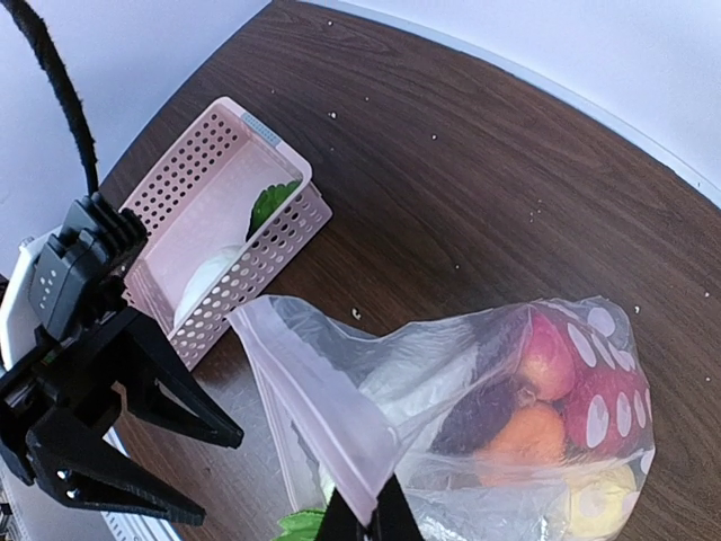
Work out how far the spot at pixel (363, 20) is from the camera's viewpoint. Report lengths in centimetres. Roughly 50.9 centimetres.
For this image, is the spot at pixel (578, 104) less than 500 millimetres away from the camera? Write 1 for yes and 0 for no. 1
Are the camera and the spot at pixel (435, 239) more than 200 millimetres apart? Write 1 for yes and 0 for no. 1
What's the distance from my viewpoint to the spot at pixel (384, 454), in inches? Roughly 3.3 inches.
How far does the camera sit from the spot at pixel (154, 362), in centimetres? Roughly 16.0 centimetres.
